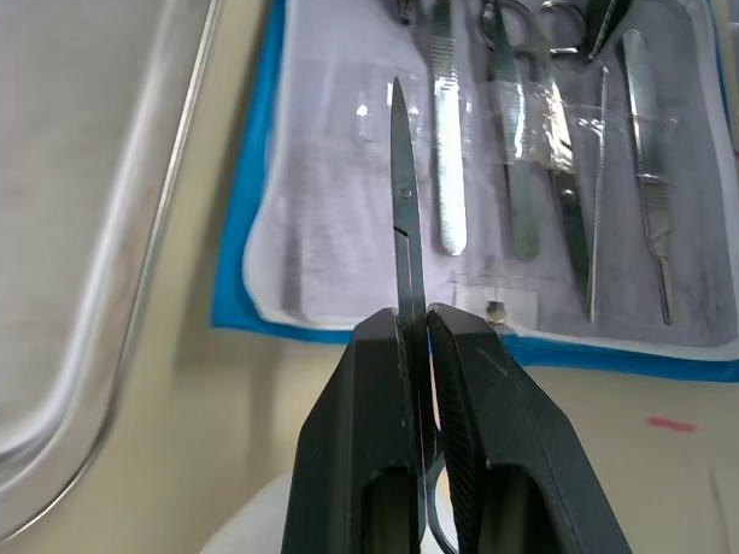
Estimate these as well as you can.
camera-to-point at (283, 23) distance: 187 millimeters
the point at (250, 328) depth (from camera): 154 millimeters
depth reading for the point at (224, 387): 155 millimeters
the point at (367, 7) camera range: 187 millimeters
camera range to the point at (279, 465): 150 millimeters
real distance the point at (367, 7) to the point at (283, 23): 34 millimeters
the point at (512, 245) distance to camera: 166 millimeters
